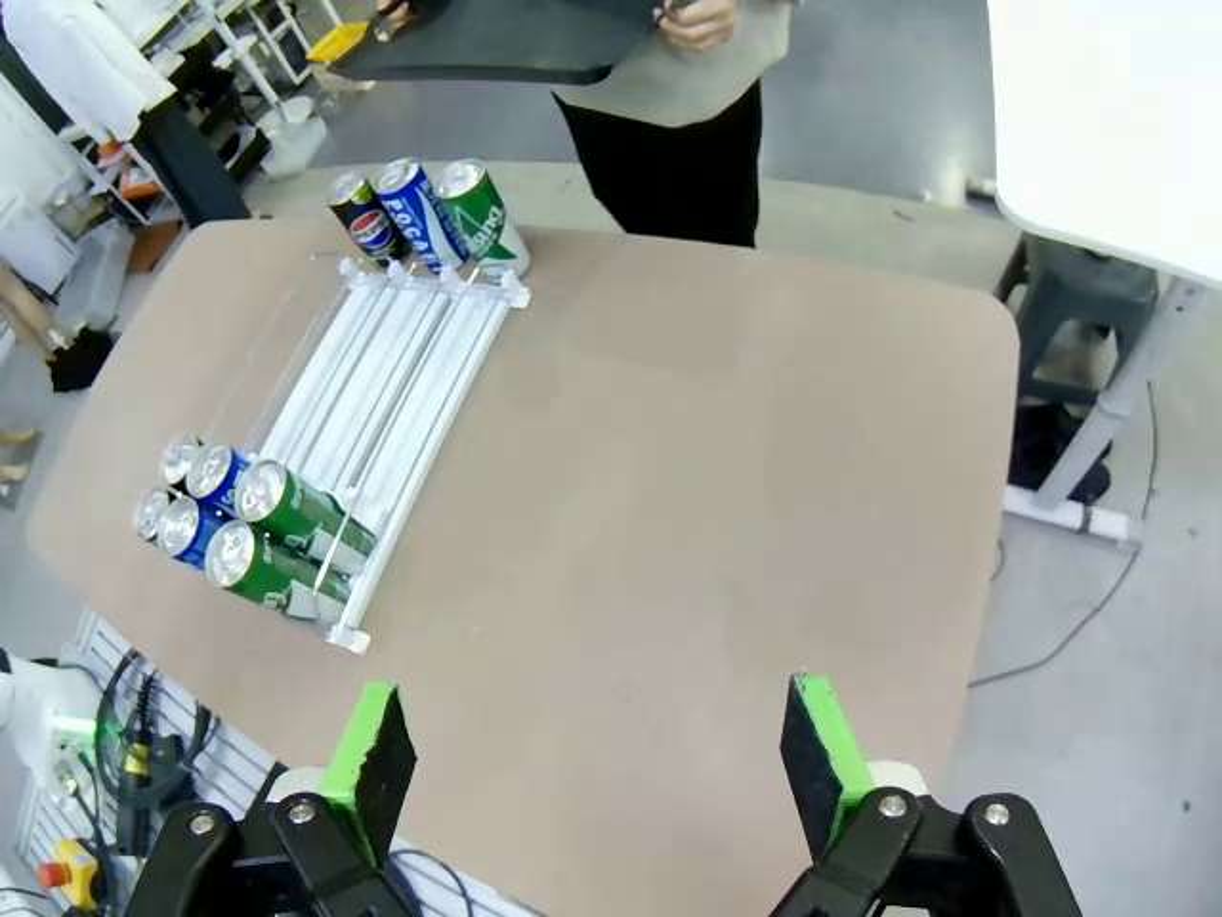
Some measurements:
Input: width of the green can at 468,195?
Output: 4.9 centimetres
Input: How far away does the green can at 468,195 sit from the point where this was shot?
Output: 58.5 centimetres
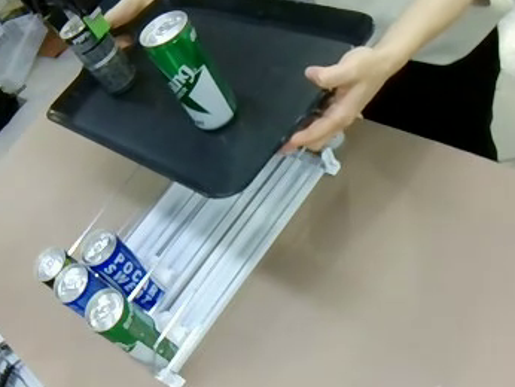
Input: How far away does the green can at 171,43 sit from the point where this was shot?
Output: 50.7 centimetres
